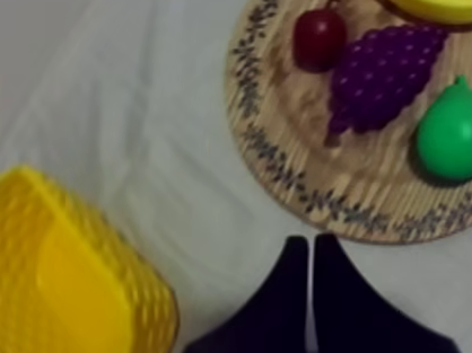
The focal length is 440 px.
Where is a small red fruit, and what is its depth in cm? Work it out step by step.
Location: (320, 35)
Opposite edges: (320, 9), (320, 71)
Size in the image = 71 - 9 = 62 px
Actual size: about 5.9 cm
Depth = focal length * actual size / size in the image = 440 * 5.9 / 62 = 41.9 cm
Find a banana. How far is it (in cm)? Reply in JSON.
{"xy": [444, 2], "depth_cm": 37.2}
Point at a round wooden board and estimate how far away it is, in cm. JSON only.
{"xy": [351, 186], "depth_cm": 38.7}
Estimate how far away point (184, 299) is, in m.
0.410
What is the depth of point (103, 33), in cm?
51.4
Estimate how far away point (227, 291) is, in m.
0.401
